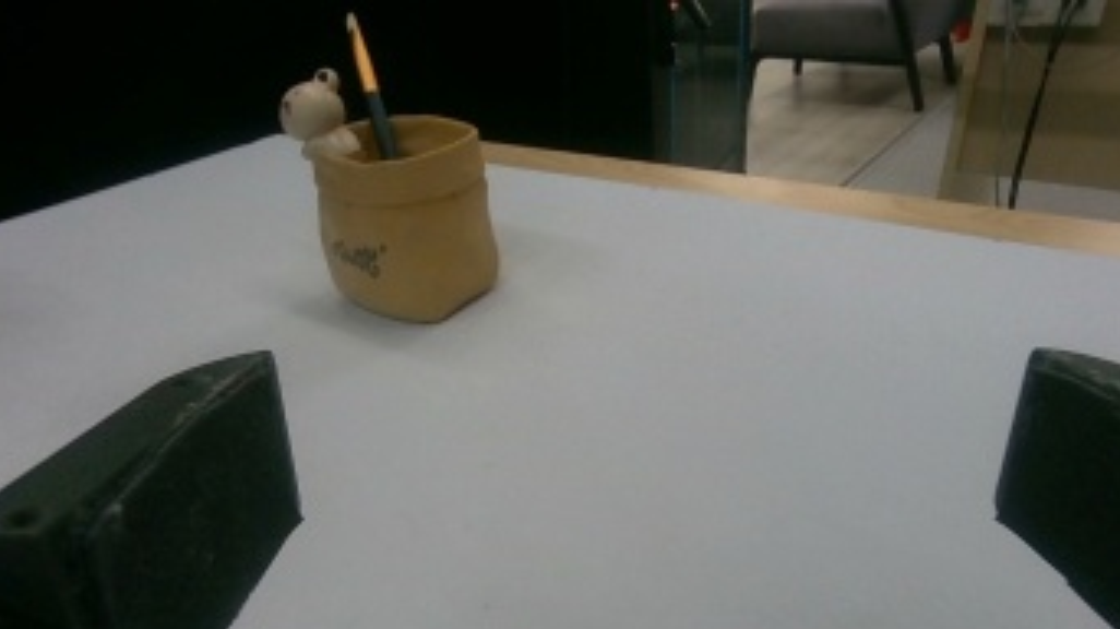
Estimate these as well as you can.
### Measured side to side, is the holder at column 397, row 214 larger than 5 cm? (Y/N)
Y

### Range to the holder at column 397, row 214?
About 30.2 cm

